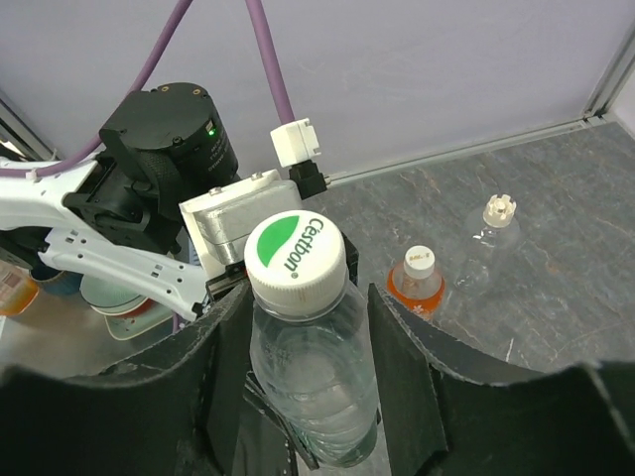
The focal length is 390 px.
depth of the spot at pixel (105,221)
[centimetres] About 28.6 centimetres.
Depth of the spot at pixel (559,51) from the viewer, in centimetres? About 67.4 centimetres.
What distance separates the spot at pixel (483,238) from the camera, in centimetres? About 49.1 centimetres.
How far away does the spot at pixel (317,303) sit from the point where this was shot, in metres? About 0.123 metres.
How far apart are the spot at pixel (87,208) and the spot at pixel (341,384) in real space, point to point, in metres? About 0.241 metres.
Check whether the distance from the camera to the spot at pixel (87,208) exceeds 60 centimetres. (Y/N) N.
